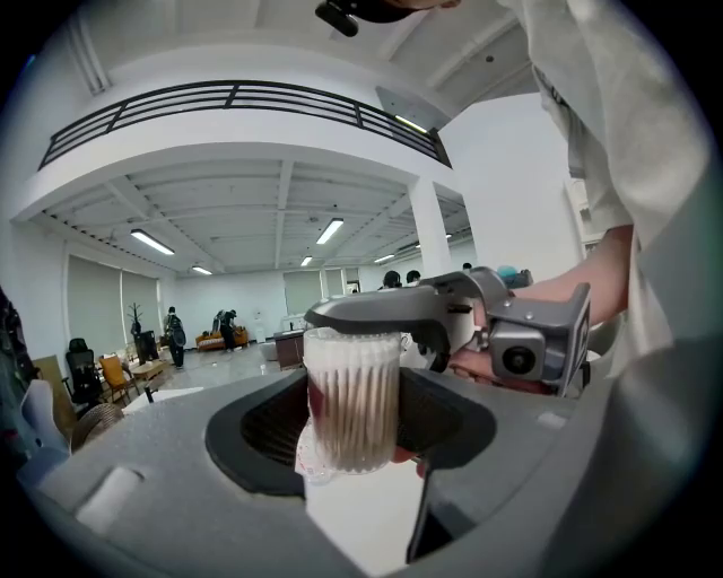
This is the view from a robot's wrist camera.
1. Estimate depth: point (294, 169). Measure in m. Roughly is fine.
1.74m
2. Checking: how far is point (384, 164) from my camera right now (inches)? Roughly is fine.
61in
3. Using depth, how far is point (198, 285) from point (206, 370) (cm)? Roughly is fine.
284cm
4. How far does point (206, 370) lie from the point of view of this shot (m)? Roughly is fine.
2.96m
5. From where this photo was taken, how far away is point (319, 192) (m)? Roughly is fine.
2.33m
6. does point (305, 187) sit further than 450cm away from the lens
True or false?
False
